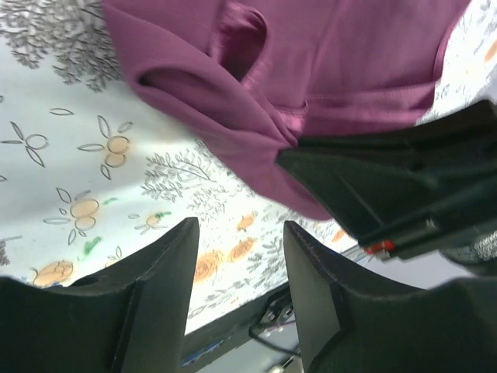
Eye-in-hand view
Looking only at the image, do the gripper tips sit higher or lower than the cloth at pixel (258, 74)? lower
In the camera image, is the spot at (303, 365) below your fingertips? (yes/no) yes
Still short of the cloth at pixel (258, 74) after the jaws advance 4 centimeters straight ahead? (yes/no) yes
